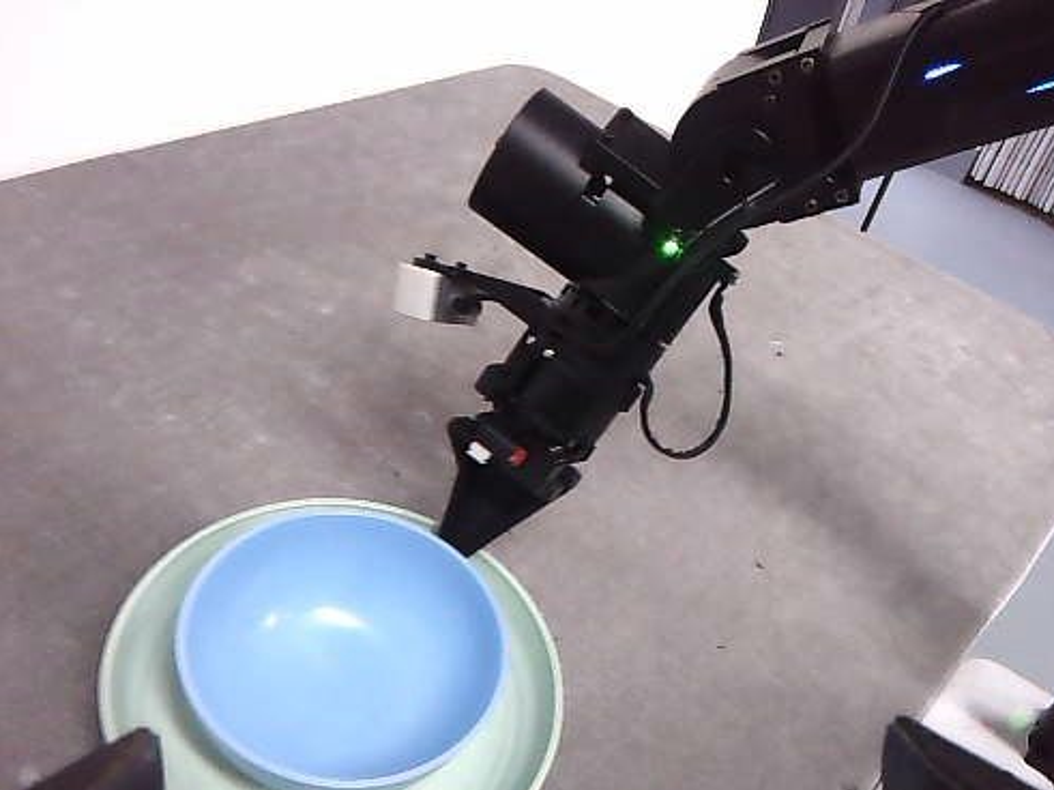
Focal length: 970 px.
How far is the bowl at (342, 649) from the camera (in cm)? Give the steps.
Physical size ≈ 14.9 cm
Edges: (177, 652), (503, 652)
Size in the image = 503 - 177 = 326 px
Distance from the camera = focal length * physical size / size in the image = 970 * 14.9 / 326 = 44.3 cm
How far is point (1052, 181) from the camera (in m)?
3.088
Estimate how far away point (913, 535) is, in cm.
67.6
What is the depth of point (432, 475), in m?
0.628
